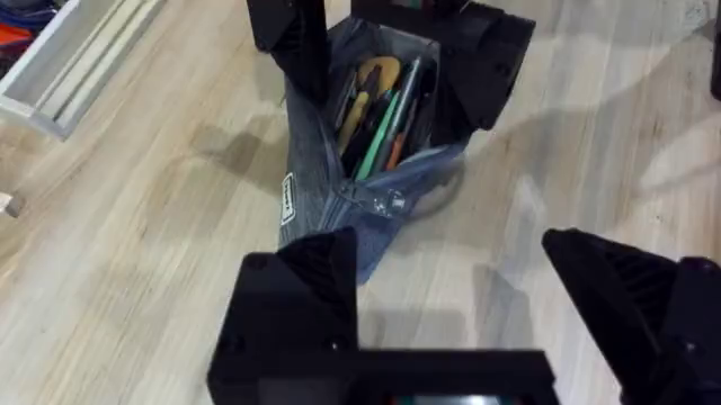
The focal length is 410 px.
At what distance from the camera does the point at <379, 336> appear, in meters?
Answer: 0.316
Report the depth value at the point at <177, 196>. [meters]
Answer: 0.353
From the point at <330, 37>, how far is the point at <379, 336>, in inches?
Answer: 9.2
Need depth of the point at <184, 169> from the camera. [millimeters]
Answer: 361
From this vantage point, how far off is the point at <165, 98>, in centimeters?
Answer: 38.5
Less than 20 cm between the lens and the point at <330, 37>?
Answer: no
